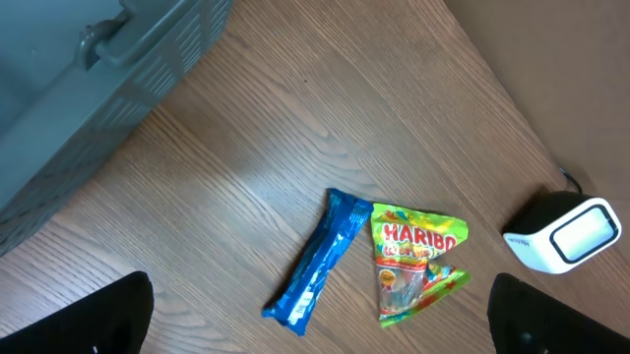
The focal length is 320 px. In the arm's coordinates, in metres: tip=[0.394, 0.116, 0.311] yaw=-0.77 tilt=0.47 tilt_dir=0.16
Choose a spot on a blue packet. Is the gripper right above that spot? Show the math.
Blue packet: pixel (348, 211)
Spot straight below the gripper: (240, 184)
Offset right in the image ≈ 0.125 m
Offset up in the image ≈ -0.032 m
Image right, in the arm's axes = (cos(yaw), sin(yaw)) = (cos(-0.77), sin(-0.77)) = (0.718, -0.696)
Image up, in the arm's axes = (-sin(yaw), cos(yaw)) = (0.696, 0.718)
Move = offset right × image right + offset up × image up = 0.125 × (0.718, -0.696) + (-0.032) × (0.696, 0.718) = (0.067, -0.110) m
Target = tip + move = (0.394, 0.116) + (0.067, -0.110) = (0.461, 0.006) m
Distance to move = √(0.067² + (-0.110)²) = 0.129 m
Lined up (within 0.02 m)? 0.129 ≥ 0.02, so no
